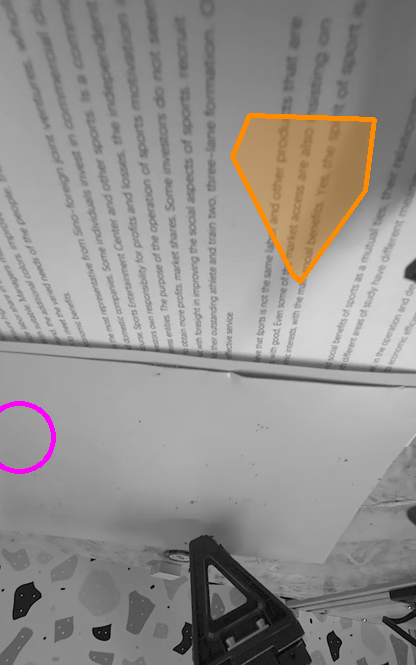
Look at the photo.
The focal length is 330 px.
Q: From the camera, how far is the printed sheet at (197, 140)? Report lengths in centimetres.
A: ~10.6 cm
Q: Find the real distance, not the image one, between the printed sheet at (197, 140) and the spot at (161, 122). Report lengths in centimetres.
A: ~1.0 cm
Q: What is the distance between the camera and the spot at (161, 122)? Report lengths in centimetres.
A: ~10.5 cm
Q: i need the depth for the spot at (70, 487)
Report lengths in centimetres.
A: ~25.0 cm
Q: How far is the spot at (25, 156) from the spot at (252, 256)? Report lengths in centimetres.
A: ~7.2 cm
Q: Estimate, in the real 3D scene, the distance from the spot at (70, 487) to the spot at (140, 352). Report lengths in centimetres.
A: ~16.0 cm
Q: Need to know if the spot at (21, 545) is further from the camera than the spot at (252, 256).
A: Yes
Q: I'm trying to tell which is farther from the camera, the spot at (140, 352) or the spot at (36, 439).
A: The spot at (36, 439)
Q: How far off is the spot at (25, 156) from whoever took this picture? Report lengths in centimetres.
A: ~11.8 cm
